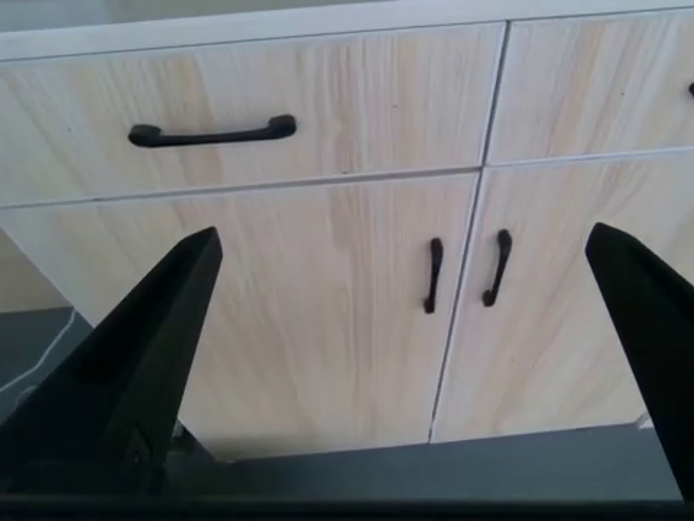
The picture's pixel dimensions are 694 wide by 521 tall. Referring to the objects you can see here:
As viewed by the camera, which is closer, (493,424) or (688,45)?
(688,45)

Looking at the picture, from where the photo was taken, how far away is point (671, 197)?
1.448ft

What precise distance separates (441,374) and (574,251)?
307 mm

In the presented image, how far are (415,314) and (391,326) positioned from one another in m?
0.035

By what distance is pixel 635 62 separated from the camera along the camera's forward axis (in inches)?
13.62

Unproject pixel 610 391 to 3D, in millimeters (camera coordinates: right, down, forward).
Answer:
(489, 243, 845)

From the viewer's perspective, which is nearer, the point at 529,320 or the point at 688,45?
the point at 688,45

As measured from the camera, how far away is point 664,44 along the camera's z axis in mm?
335

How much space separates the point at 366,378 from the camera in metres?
0.706

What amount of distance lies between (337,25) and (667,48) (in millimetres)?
247

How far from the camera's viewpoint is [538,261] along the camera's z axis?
0.504 metres

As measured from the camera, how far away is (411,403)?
2.653ft

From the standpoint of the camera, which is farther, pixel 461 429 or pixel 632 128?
pixel 461 429

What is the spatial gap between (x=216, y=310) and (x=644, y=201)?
0.463 m

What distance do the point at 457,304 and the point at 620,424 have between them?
2.384 feet

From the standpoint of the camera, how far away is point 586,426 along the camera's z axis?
3.301 feet

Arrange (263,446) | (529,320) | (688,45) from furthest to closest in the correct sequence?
(263,446)
(529,320)
(688,45)

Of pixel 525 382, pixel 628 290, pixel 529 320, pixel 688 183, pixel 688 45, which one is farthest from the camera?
pixel 525 382

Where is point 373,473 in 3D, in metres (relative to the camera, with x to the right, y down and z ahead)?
(0.058, 0.456, 1.004)

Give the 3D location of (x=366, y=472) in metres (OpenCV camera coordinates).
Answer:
(0.043, 0.454, 1.007)

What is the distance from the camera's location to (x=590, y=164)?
0.411 m

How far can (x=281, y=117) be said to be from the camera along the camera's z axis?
379 millimetres

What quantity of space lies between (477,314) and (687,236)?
0.244 meters
